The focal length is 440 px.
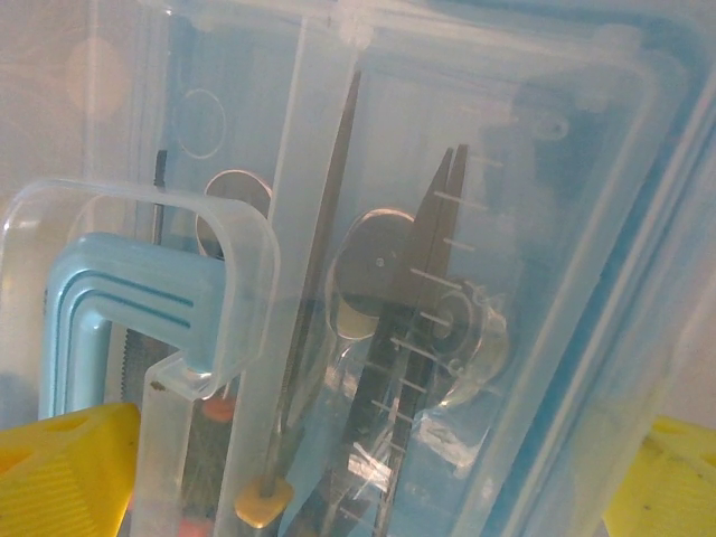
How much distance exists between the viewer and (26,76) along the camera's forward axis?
0.914 ft

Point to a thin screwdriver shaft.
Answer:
(326,224)

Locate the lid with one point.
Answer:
(503, 224)

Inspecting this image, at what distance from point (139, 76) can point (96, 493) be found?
225 millimetres

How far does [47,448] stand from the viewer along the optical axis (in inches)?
2.81

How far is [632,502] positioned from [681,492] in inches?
0.54

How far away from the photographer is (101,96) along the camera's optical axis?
25.1 cm

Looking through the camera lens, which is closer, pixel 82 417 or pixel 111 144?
pixel 82 417

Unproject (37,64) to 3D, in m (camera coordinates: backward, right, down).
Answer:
(-0.271, -0.199, -0.127)

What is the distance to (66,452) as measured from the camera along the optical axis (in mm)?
71

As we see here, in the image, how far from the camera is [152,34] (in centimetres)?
22.8

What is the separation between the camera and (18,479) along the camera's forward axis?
0.063 metres

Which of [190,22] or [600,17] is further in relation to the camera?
[190,22]

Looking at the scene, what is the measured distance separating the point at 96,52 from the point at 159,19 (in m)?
0.051

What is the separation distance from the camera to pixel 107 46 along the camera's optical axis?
0.242 metres

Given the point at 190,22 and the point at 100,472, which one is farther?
the point at 190,22

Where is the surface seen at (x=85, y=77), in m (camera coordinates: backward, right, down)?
(-0.254, -0.158, -0.111)

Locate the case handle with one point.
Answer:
(147, 291)

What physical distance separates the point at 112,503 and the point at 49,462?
0.022 metres

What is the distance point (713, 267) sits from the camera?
0.455 ft
